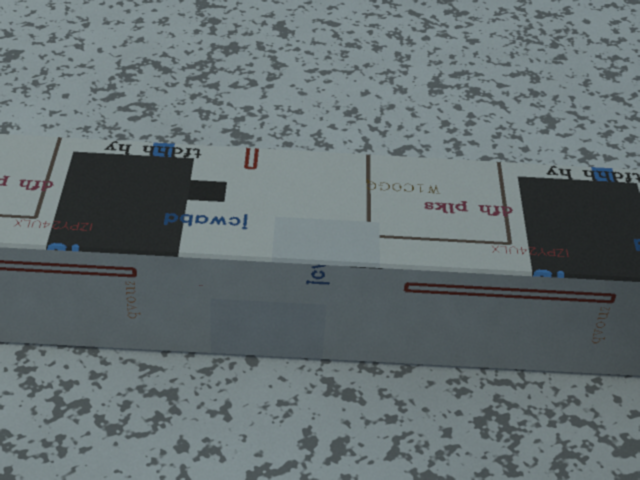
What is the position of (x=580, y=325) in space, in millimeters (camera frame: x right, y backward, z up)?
(65, -313, -21)

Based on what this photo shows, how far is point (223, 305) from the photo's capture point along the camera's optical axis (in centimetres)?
31.1

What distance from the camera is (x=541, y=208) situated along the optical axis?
0.320 meters

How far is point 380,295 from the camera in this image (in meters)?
0.307

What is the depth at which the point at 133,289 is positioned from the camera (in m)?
0.308

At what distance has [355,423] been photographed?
0.308m

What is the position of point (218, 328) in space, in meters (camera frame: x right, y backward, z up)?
(-0.026, -0.316, -0.023)

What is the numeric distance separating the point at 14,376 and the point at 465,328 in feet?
0.376

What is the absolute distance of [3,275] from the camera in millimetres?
306

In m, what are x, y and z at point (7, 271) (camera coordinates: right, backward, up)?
(-0.077, -0.305, -0.008)

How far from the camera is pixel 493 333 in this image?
315 millimetres

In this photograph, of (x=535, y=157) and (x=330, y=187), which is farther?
(x=535, y=157)

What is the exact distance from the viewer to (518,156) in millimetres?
394

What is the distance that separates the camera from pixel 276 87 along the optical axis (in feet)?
1.366

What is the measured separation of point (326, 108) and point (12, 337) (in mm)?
138

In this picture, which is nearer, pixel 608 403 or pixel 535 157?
pixel 608 403

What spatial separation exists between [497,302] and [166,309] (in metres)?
0.083

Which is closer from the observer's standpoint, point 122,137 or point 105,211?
point 105,211

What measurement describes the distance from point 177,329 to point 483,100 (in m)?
0.152

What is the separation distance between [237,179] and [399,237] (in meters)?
0.046

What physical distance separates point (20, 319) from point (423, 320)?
0.102 metres
